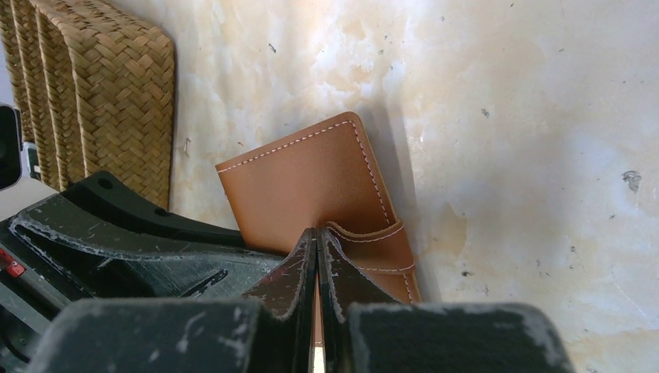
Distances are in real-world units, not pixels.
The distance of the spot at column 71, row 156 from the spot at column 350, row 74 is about 0.282 m.
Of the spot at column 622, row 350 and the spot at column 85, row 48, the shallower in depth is the spot at column 622, row 350.
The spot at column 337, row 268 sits 0.097 m from the camera.
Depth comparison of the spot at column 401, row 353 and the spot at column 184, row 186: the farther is the spot at column 184, row 186.
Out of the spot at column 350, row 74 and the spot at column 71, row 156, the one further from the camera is the spot at column 71, row 156.
